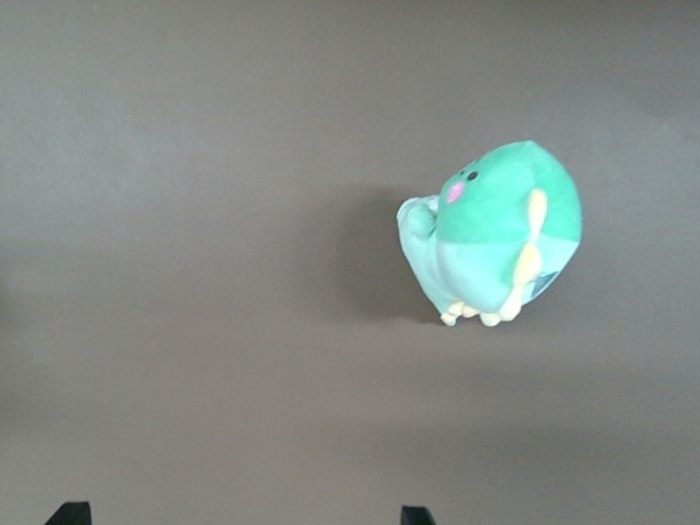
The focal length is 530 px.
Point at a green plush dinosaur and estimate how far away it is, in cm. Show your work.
Position in the image: (499, 238)
Edges: (460, 172), (535, 298)
Size in the image = √((535 - 460)² + (298 - 172)²) = 147 px
Real size ≈ 11.0 cm
Distance = focal length × real size / size in the image = 530 × 11.0 / 147 = 39.7 cm
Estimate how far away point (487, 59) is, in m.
0.51
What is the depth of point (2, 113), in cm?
53.6
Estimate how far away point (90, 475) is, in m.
0.60
